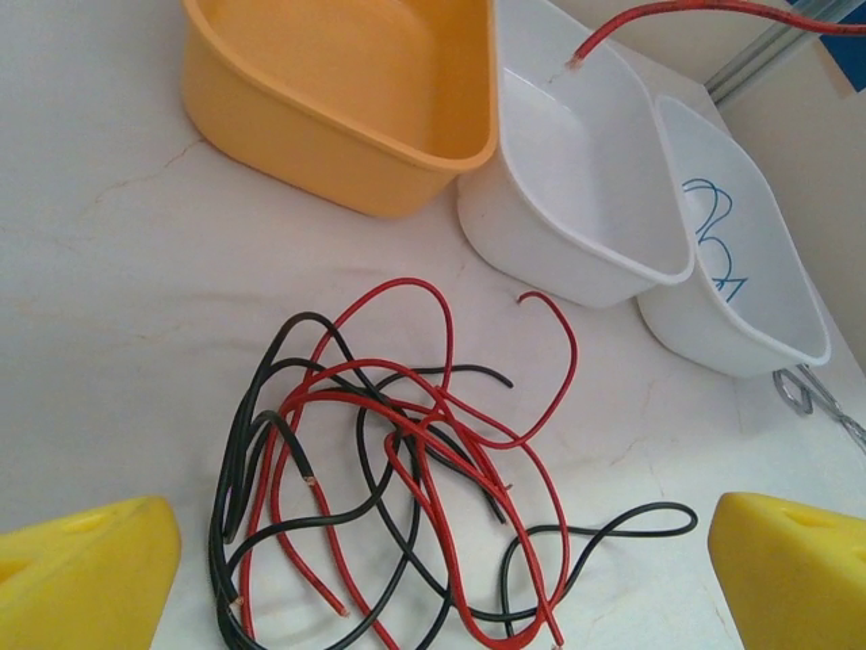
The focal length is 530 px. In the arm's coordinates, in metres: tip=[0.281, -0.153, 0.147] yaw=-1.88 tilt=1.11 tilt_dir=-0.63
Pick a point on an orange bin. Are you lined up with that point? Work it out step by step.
Orange bin: at (359, 102)
Spot straight below the gripper: (245, 593)
Error right in the image ~ 0.017 m
Error up in the image ~ 0.278 m
Image right, in the arm's axes = (cos(yaw), sin(yaw)) = (cos(-1.88), sin(-1.88)) = (-0.304, -0.953)
Image up, in the arm's axes = (-sin(yaw), cos(yaw)) = (0.953, -0.304)
Move = error right * image right + error up * image up = 0.017 * (-0.304, -0.953) + 0.278 * (0.953, -0.304) = (0.260, -0.101) m
New position = tip + move = (0.281, -0.153) + (0.260, -0.101) = (0.541, -0.254) m
Distance to move = sqrt(0.260**2 + (-0.101)**2) = 0.279 m
Lined up (within 0.02 m)? 0.279 >= 0.02, so no
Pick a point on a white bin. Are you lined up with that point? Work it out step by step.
White bin: at (573, 210)
Spot straight below the gripper: (245, 593)
Error right in the image ~ 0.201 m
Error up in the image ~ 0.278 m
Image right, in the arm's axes = (cos(yaw), sin(yaw)) = (cos(-1.88), sin(-1.88)) = (-0.304, -0.953)
Image up, in the arm's axes = (-sin(yaw), cos(yaw)) = (0.953, -0.304)
Move = error right * image right + error up * image up = 0.201 * (-0.304, -0.953) + 0.278 * (0.953, -0.304) = (0.204, -0.276) m
New position = tip + move = (0.281, -0.153) + (0.204, -0.276) = (0.485, -0.429) m
Distance to move = sqrt(0.204**2 + (-0.276)**2) = 0.343 m
Lined up (within 0.02 m)? 0.343 >= 0.02, so no
